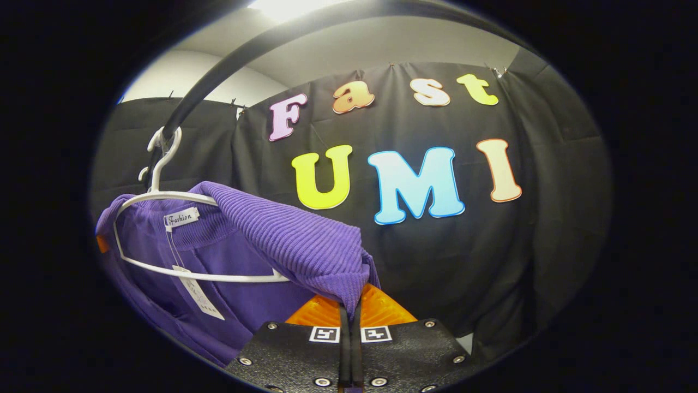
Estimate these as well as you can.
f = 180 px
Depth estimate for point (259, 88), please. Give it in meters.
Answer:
1.580 meters or so.
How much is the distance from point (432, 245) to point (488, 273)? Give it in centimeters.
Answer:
roughly 34.9 centimeters
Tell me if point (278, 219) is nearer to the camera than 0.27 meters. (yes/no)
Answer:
yes
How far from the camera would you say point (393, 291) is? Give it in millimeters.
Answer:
About 608 millimeters from the camera.
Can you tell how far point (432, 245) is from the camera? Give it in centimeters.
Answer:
59.6 centimeters or so.
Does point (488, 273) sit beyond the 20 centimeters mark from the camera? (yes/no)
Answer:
yes
